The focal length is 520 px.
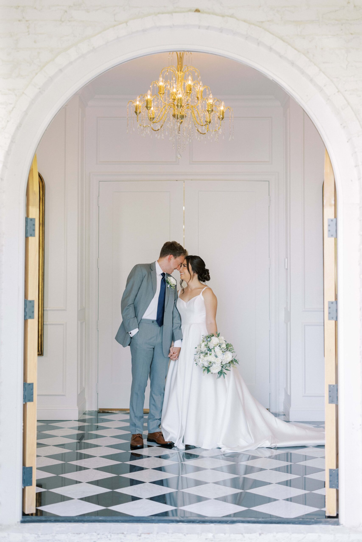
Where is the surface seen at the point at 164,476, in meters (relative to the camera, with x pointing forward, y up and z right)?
(3.79, -1.51, -0.12)

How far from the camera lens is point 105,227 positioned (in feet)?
20.0

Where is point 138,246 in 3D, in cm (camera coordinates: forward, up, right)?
(608, 29, -50)

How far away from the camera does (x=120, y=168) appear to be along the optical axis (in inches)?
239

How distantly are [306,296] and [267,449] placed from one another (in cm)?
175

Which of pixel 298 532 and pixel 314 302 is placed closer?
pixel 298 532

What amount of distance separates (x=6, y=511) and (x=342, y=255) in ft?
7.60

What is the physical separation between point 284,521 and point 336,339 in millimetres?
1038

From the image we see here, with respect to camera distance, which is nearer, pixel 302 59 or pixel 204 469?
pixel 302 59

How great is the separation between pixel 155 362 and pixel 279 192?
2545mm

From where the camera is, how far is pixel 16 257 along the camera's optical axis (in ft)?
9.59

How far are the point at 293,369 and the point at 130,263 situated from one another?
2.18 m

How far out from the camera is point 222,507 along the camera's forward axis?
3.16 metres

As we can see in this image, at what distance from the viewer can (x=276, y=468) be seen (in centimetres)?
399

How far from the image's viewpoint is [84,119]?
603 centimetres

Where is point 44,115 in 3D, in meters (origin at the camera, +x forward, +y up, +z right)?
(2.94, 0.88, -0.77)

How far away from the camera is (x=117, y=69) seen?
5391 millimetres

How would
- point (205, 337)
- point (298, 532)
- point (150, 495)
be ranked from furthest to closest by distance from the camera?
1. point (205, 337)
2. point (150, 495)
3. point (298, 532)

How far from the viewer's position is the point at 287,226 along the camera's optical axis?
575cm

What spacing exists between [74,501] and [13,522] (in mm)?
519

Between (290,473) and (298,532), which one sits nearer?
(298,532)

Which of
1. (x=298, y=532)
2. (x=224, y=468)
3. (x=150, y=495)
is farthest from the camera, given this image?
(x=224, y=468)

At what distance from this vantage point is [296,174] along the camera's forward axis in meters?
5.61
